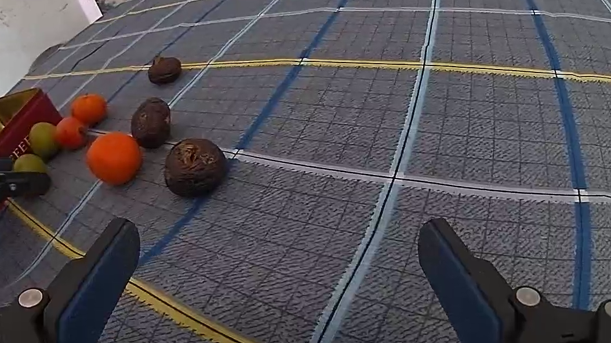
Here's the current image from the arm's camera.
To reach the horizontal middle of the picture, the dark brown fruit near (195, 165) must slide right.
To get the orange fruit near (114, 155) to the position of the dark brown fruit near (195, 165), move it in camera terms 66 mm right, 2 mm down and 26 mm back.
